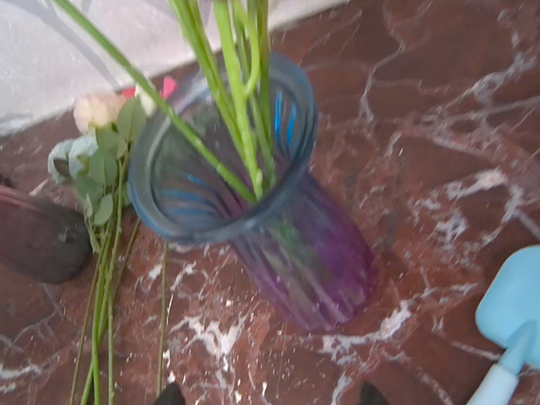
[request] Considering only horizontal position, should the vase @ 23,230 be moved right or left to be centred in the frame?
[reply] Right.
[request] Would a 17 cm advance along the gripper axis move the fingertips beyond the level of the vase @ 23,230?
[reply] Nope.
